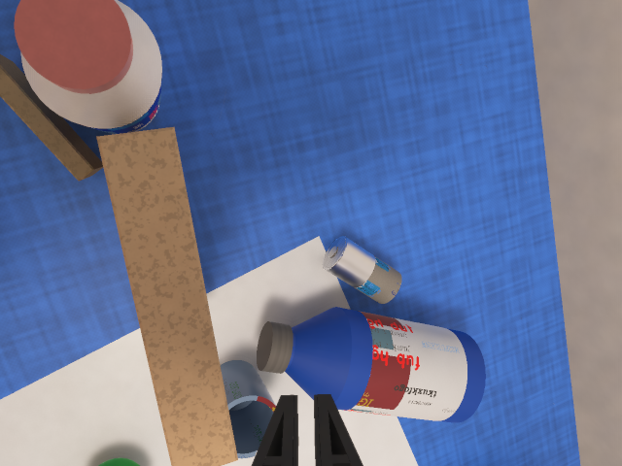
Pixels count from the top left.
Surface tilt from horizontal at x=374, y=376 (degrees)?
7

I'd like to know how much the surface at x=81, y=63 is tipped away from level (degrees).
0

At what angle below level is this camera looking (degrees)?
70

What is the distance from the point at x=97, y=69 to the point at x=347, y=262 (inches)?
8

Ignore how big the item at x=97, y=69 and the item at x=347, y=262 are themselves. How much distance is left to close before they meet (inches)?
5

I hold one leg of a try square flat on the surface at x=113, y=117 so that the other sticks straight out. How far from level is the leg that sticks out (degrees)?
21

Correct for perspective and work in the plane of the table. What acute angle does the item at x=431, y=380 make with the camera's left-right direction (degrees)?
17

